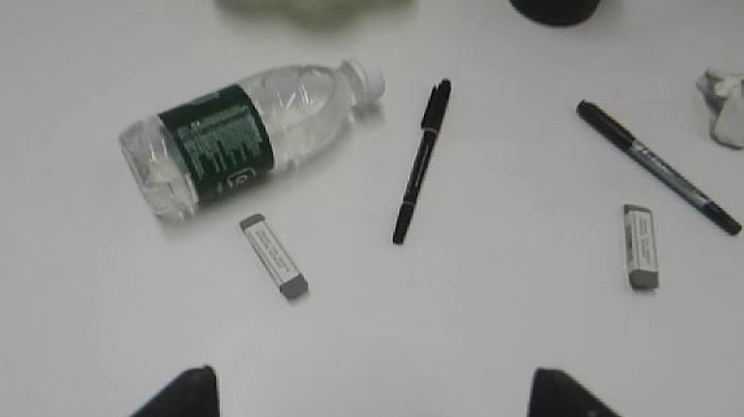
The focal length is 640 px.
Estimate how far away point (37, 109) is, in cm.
44.0
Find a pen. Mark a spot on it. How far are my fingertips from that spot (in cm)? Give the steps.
Where the fingertips would meet: at (370, 410), depth ≈ 12.0 cm
Pen: at (593, 116), depth ≈ 46.8 cm
Ahead = object depth - fingertip depth = 46.8 - 12.0 = 34.8 cm
Right of the fingertips ≈ 16.9 cm
Down from the fingertips ≈ -12.4 cm
Distance = sqrt(ahead^2 + right^2 + down^2) = sqrt(34.8^2 + 16.9^2 + (-12.4)^2) = 40.6 cm
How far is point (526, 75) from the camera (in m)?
0.490
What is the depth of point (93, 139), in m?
0.433
